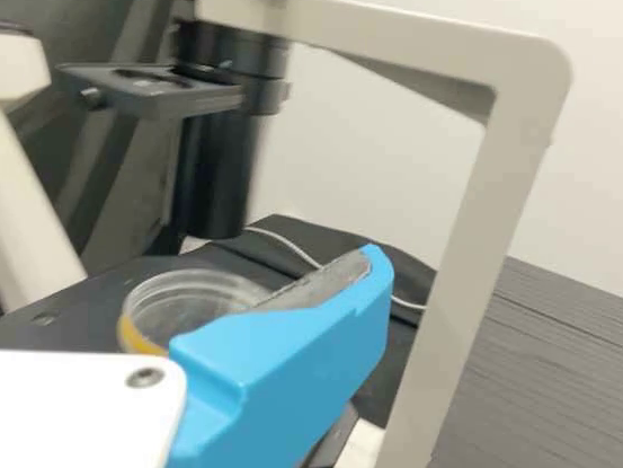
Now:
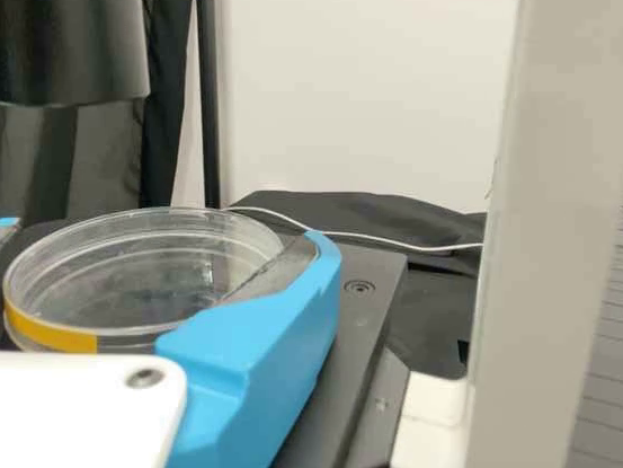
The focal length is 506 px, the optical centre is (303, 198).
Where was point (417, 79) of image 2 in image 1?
[408, 219]
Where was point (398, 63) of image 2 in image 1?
[395, 203]
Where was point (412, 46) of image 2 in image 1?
[409, 193]
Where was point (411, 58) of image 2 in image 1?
[407, 201]
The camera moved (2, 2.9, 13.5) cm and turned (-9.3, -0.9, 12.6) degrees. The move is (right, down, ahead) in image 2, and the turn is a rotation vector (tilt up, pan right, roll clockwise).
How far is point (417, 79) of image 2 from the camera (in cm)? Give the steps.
Match in image 1: (408, 219)
Lens distortion: small
With the camera's turn undone = (408, 219) rotated by (9.3, 0.9, -12.6) degrees = (410, 112)
Disparity in y = 112 - 79 = 33 px
Pixels from centre = 112 - 198 = -86 px
Depth = (focal length · move down - pixels from centre · move ahead) / disparity = (506 · 2.9 - (-86) · 13.5) / 33 = (1467.4 - (-1161)) / 33 = 2628.4 / 33 = 79.6 cm
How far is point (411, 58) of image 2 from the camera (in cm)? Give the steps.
Match in image 1: (407, 201)
Lens distortion: small
With the camera's turn undone = (407, 201) rotated by (9.3, 0.9, -12.6) degrees = (406, 94)
Disparity in y = 94 - 58 = 36 px
Pixels from centre = 94 - 198 = -104 px
Depth = (focal length · move down - pixels from centre · move ahead) / disparity = (506 · 2.9 - (-104) · 13.5) / 36 = (1467.4 - (-1404)) / 36 = 2871.4 / 36 = 79.8 cm
